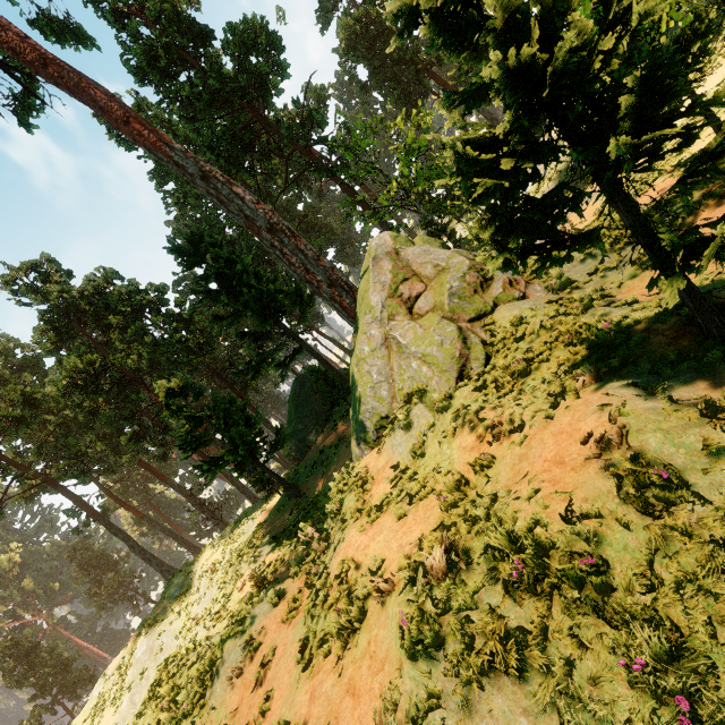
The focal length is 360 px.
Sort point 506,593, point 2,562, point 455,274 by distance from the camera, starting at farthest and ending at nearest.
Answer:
1. point 2,562
2. point 455,274
3. point 506,593

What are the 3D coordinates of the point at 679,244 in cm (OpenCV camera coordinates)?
(291, -109, 333)

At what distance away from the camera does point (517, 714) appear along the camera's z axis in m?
3.22

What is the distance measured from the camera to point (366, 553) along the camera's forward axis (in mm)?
6992

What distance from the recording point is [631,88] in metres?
4.51

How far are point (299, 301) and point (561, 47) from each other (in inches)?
833

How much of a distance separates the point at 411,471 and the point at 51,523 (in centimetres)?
10280

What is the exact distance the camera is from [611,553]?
3492 mm

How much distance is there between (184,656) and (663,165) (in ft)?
84.6

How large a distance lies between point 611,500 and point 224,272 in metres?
20.2

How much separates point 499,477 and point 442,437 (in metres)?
2.27

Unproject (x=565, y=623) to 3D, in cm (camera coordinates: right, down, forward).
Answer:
(187, 241, 334)

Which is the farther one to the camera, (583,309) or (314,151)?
(314,151)

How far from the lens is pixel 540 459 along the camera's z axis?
4934mm

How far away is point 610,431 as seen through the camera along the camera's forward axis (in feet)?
13.3

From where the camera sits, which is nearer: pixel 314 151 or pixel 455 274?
pixel 455 274

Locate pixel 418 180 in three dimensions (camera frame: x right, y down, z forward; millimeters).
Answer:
(3268, -10596, 21125)

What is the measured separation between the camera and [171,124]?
1563 inches

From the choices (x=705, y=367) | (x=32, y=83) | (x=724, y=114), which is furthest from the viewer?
(x=32, y=83)

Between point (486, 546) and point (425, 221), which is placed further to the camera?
point (425, 221)

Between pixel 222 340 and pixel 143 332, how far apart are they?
20.6 meters

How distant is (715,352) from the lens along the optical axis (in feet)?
15.0

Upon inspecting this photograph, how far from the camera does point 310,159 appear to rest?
82.3 ft
